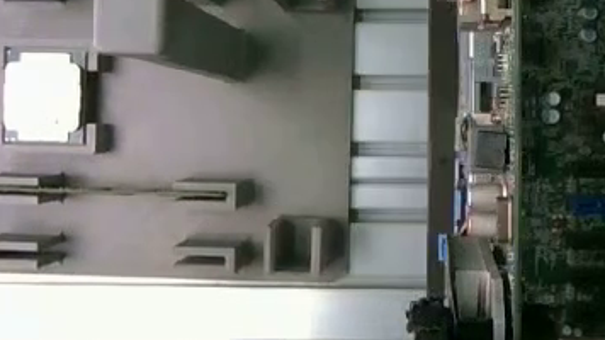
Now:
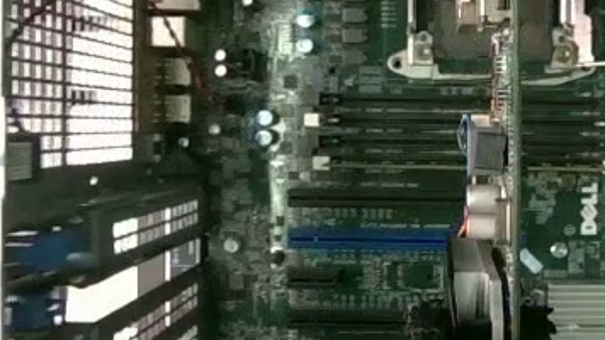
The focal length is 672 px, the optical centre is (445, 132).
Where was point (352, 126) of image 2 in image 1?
out of view
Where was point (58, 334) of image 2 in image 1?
hidden
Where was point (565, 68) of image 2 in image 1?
out of view
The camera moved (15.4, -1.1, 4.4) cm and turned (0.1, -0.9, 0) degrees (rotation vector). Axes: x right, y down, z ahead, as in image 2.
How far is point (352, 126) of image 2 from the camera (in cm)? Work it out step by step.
Match in image 1: out of view, so can't triangulate
Depth ~ 33.2 cm
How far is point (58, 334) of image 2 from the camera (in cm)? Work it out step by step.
Match in image 1: hidden, so can't triangulate
Depth ~ 22.8 cm
